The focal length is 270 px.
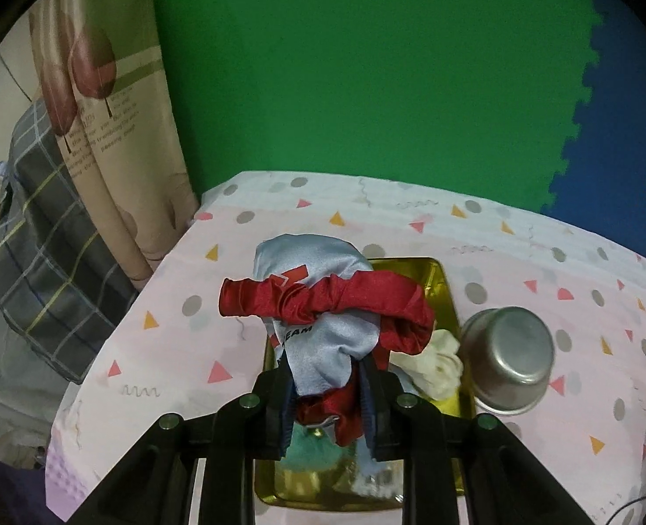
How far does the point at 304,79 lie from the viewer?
0.386 m

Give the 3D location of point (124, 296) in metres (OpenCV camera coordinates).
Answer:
(-0.578, 0.089, 0.626)

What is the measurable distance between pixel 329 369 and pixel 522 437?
0.809 ft

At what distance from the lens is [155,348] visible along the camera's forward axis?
283 millimetres

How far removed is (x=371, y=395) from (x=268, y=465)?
0.170 metres

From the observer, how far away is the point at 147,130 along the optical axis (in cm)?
36.8

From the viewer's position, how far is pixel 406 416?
0.221 feet

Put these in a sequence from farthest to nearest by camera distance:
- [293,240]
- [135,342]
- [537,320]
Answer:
[135,342] > [537,320] > [293,240]

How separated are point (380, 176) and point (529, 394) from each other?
1.357ft

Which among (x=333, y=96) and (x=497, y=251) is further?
(x=333, y=96)

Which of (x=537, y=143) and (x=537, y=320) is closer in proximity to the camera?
(x=537, y=320)

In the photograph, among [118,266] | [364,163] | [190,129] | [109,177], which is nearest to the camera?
[109,177]

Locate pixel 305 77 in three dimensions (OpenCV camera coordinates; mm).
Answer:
(-31, -316, 382)

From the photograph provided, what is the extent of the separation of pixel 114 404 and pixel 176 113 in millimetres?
598

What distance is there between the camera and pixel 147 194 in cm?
39.2

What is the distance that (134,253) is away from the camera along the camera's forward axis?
0.427m

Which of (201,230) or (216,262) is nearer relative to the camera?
(216,262)

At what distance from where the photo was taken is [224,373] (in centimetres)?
25.8

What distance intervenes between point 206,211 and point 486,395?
1.669 ft

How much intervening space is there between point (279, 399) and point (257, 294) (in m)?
0.059

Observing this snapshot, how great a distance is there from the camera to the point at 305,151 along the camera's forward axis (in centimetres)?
48.6

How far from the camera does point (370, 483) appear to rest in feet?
0.498

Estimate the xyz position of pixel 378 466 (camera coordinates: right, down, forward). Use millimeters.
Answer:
(38, 139, 143)
